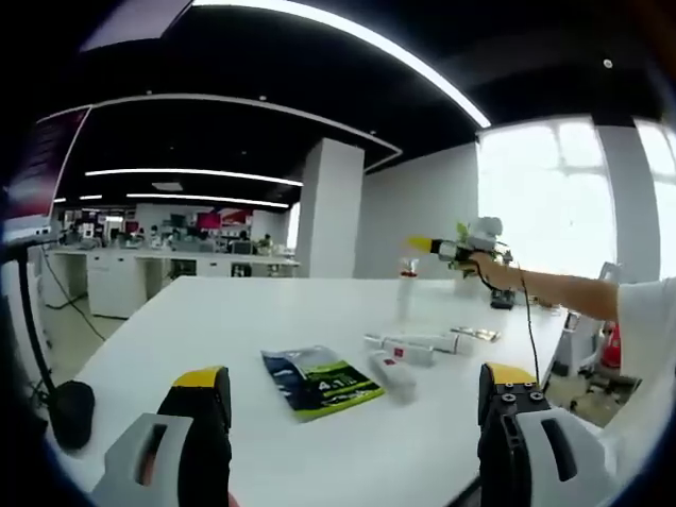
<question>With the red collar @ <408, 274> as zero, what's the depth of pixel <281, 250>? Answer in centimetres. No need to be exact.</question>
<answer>440 cm.</answer>
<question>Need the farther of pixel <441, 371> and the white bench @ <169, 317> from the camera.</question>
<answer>The white bench @ <169, 317>.</answer>
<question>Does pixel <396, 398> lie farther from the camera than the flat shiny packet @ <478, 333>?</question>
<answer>Nope.</answer>
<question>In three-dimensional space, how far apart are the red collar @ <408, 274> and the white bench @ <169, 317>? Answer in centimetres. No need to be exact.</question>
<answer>60 cm.</answer>
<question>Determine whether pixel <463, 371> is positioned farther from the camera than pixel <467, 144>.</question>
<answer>Nope.</answer>
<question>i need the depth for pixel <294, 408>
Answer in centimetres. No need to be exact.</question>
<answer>19 cm.</answer>
